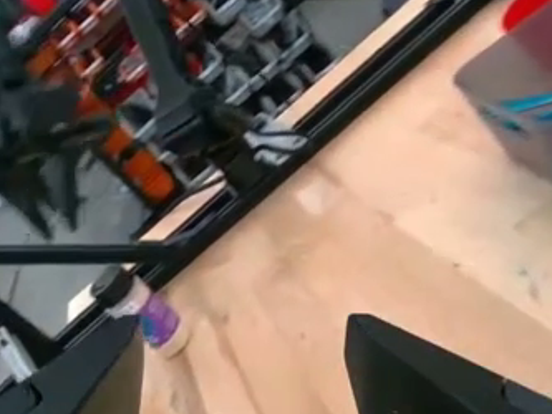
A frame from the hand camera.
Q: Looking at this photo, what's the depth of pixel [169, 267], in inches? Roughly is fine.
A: 27 in
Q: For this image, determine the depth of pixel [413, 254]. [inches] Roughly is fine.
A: 18 in
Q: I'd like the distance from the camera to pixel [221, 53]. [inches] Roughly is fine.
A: 91 in
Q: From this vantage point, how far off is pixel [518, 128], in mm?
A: 412 mm
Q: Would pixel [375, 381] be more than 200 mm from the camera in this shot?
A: nope
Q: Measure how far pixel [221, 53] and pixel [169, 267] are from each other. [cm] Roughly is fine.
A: 179 cm
